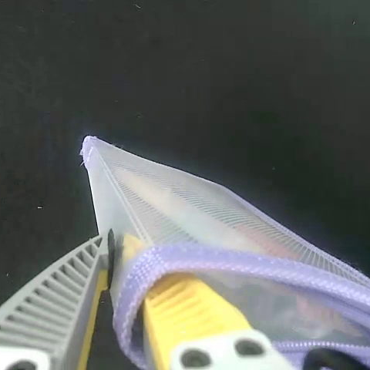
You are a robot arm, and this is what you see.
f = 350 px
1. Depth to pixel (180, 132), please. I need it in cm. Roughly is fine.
33
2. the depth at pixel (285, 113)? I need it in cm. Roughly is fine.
36
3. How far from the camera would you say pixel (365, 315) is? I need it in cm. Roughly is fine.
14
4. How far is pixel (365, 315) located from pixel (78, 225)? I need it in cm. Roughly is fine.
23
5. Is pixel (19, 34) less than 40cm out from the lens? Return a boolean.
true
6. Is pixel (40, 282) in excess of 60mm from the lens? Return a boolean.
true
